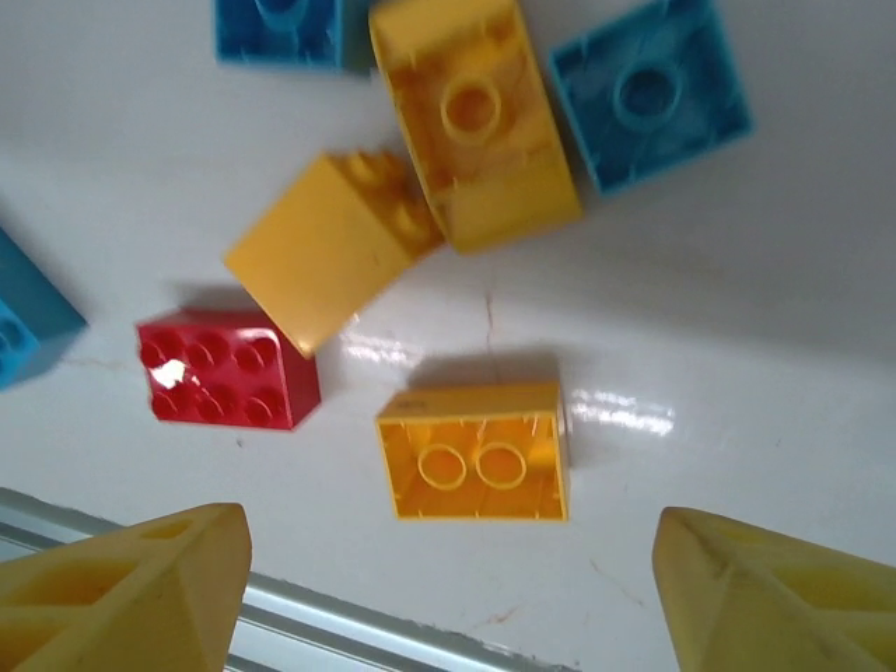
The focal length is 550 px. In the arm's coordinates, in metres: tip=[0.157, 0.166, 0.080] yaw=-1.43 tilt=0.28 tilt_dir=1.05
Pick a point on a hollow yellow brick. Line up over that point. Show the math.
Hollow yellow brick: pixel (468, 451)
Spot straight below the gripper: (496, 412)
Error right in the image: about -0.008 m
Error up in the image: about -0.015 m
Image right, in the arm's axes = (cos(yaw), sin(yaw)) = (cos(-1.43), sin(-1.43)) = (0.140, -0.990)
Image up, in the arm's axes = (-sin(yaw), cos(yaw)) = (0.990, 0.140)
Move = error right * image right + error up * image up = -0.008 * (0.140, -0.990) + (-0.015) * (0.990, 0.140) = (-0.016, 0.006) m
Target = tip + move = (0.157, 0.166) + (-0.016, 0.006) = (0.141, 0.172) m
Length of the move = sqrt((-0.016)^2 + 0.006^2) = 0.017 m
Already lined up (within 0.02 m)? 0.017 < 0.02, so yes
